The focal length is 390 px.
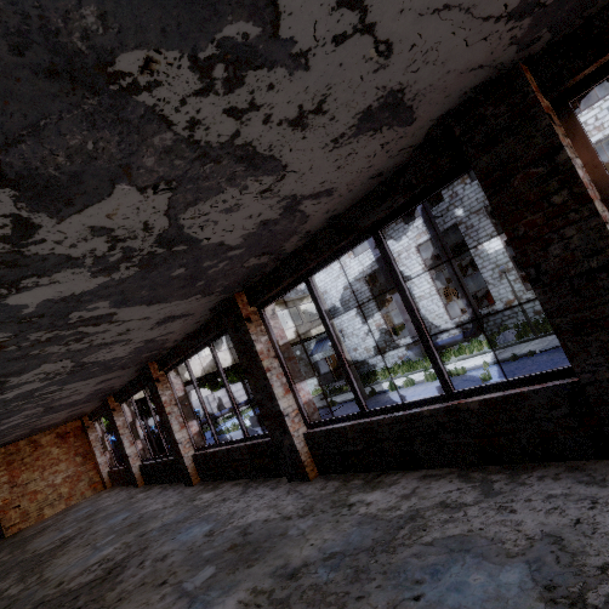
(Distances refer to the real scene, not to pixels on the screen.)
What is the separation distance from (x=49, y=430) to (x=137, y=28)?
18075mm

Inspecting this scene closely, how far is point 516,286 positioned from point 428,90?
21644 mm

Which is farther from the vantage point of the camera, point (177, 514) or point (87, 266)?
point (177, 514)

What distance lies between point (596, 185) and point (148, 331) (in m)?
5.94

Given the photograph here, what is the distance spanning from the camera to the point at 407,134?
11.6 feet

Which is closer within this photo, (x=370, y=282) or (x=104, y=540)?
(x=104, y=540)

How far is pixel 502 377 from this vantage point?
1293 cm

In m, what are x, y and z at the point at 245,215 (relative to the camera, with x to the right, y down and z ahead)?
(-0.56, -0.82, 3.65)

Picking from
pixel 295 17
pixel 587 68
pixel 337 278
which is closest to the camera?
pixel 295 17

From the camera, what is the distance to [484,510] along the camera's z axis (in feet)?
10.9

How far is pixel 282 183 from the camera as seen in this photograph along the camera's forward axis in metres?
3.37

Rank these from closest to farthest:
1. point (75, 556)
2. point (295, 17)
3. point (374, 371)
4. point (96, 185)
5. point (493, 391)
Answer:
point (295, 17)
point (96, 185)
point (493, 391)
point (75, 556)
point (374, 371)

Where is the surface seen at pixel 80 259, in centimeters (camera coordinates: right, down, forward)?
(-183, -36, 306)

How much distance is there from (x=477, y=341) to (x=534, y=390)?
1965cm

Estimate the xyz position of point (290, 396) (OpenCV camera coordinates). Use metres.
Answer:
(-0.25, 1.51, 6.25)

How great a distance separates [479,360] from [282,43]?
58.1ft

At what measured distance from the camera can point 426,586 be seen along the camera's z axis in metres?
2.63

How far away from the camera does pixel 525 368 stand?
13014 millimetres

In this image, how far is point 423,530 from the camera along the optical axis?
3337 millimetres

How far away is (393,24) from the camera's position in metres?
2.20

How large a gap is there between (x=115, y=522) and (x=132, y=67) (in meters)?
9.75

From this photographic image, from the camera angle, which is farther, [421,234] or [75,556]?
[421,234]

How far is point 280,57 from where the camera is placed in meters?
2.05
